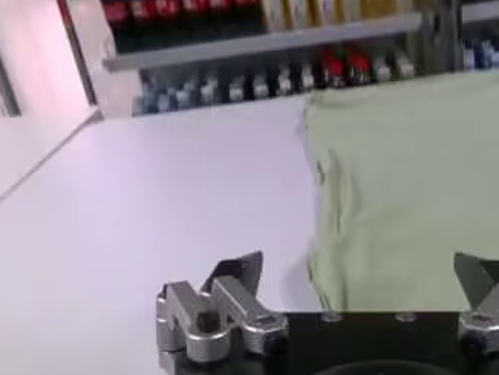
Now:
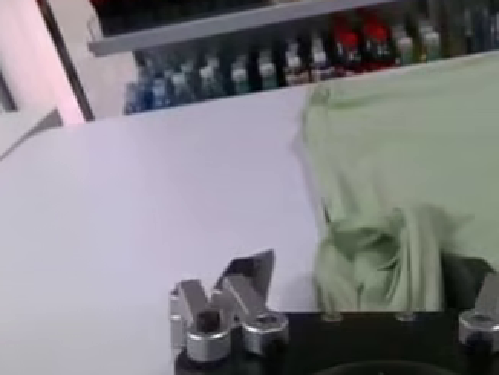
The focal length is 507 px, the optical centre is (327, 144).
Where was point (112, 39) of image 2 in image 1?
[124, 57]
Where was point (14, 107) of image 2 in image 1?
[18, 113]
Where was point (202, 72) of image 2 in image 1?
[203, 90]
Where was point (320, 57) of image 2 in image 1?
[309, 81]
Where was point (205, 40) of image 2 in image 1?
[206, 63]
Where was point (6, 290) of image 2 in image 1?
[100, 207]
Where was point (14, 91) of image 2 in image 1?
[20, 99]
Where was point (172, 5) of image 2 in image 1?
[180, 30]
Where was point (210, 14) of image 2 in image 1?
[213, 40]
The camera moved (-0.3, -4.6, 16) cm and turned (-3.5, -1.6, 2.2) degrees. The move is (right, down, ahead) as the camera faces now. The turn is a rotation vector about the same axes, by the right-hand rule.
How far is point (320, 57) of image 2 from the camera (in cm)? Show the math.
Same point in image 1: (309, 81)
Lens distortion: small
Corrected for the turn = (309, 81) rotated by (3.5, 1.6, -2.2) degrees = (320, 50)
Disparity in y = 50 − 57 = -7 px, too small to triangulate
Depth by eye ≈ 131.5 cm
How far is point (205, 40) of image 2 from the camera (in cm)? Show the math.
Same point in image 1: (206, 63)
Lens distortion: small
Corrected for the turn = (206, 63) rotated by (3.5, 1.6, -2.2) degrees = (216, 36)
Disparity in x = 216 − 205 = 11 px
Pixels from centre = 216 − 327 = -111 px
Depth = (focal length × move right − pixels from centre × move ahead) ÷ disparity = (507 × (-0.3) − (-111) × 16) ÷ 11 = (-152.1 − (-1776)) ÷ 11 = 1623.9 ÷ 11 = 147.6 cm
